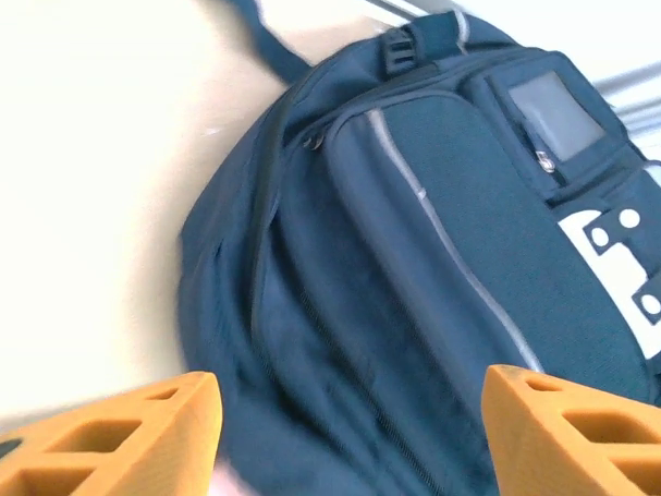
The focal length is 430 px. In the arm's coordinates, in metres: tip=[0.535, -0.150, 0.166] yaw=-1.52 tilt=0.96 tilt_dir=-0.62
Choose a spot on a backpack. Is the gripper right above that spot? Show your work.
Backpack: at (435, 246)
Spot straight below the gripper: (154, 364)
Gap right in the picture ~ 0.106 m
Gap up in the picture ~ 0.057 m
Picture right, in the arm's axes = (cos(yaw), sin(yaw)) = (cos(-1.52), sin(-1.52)) = (0.051, -0.999)
Picture up, in the arm's axes = (-sin(yaw), cos(yaw)) = (0.999, 0.051)
Move = gap right * picture right + gap up * picture up = 0.106 * (0.051, -0.999) + 0.057 * (0.999, 0.051) = (0.062, -0.103) m
Goal = tip + move = (0.535, -0.150) + (0.062, -0.103) = (0.597, -0.253) m
Length of the move = sqrt(0.062**2 + (-0.103)**2) = 0.120 m
Lined up (within 0.02 m)? 0.120 >= 0.02, so no
